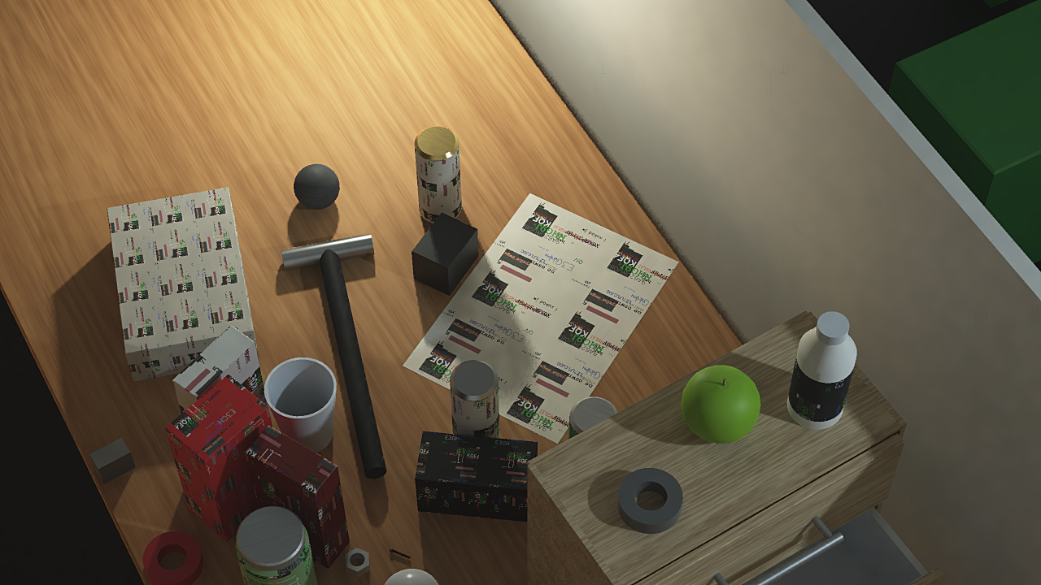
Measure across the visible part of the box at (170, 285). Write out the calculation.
Actual size ~ 14.7 cm
Opposite edges: (118, 295), (243, 273)
Size in the image = sqrt((243 - 118)**2 + (295 - 273)**2) = 127 px
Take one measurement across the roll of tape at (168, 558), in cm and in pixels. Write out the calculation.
Actual size ~ 6.4 cm
Opposite edges: (143, 558), (202, 558)
Size in the image = 202 - 143 = 59 px
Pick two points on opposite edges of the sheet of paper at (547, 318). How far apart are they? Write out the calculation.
Actual size ~ 20.8 cm
Opposite edges: (474, 269), (612, 361)
Size in the image = sqrt((612 - 474)**2 + (361 - 269)**2) = 166 px
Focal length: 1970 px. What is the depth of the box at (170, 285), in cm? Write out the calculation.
Depth = focal length * actual size / size in the image = 1970 * 14.7 / 127 = 228.0 cm
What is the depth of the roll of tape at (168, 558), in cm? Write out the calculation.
Depth = focal length * actual size / size in the image = 1970 * 6.4 / 59 = 213.7 cm
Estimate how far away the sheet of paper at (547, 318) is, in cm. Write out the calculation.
Depth = focal length * actual size / size in the image = 1970 * 20.8 / 166 = 246.8 cm
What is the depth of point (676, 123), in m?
2.46
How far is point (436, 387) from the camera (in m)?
2.30
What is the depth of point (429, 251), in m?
2.34
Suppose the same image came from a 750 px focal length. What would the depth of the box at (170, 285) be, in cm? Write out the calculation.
Depth = focal length * actual size / size in the image = 750 * 14.7 / 127 = 86.8 cm
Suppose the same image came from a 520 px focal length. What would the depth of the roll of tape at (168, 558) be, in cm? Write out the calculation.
Depth = focal length * actual size / size in the image = 520 * 6.4 / 59 = 56.4 cm
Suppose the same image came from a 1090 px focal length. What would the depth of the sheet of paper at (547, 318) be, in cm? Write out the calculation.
Depth = focal length * actual size / size in the image = 1090 * 20.8 / 166 = 136.6 cm
